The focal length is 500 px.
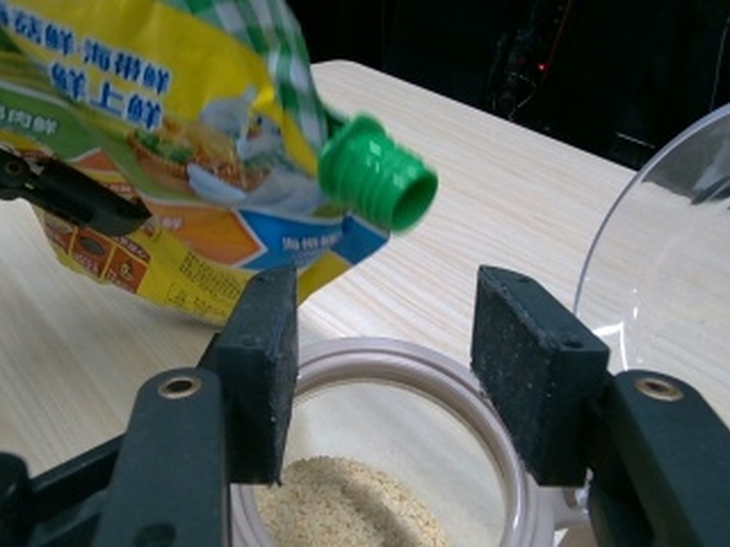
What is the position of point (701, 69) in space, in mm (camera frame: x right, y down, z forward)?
(1033, -629, 1558)

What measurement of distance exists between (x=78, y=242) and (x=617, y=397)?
0.217 m

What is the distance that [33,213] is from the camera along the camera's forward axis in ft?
1.064

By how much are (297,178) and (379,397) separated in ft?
0.453

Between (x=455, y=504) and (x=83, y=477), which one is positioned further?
(x=455, y=504)

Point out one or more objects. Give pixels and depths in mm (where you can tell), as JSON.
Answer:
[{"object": "green spout", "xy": [379, 172]}, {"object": "jar", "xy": [398, 502], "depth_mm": 177}]

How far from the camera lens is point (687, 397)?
6.6cm

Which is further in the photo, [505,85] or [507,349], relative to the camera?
[505,85]

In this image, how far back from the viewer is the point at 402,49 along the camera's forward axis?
1.599 metres

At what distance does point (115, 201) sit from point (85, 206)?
0.034ft

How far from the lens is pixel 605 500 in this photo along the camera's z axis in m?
0.068

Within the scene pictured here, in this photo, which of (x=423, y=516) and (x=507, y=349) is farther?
(x=423, y=516)

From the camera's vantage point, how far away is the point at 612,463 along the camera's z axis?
67mm

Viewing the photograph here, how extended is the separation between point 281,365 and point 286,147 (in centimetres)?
7.5

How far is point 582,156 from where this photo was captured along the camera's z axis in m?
0.507

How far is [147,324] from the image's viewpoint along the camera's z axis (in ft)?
0.854

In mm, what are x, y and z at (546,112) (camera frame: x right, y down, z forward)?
(675, -601, 1874)

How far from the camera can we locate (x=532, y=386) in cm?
7.7
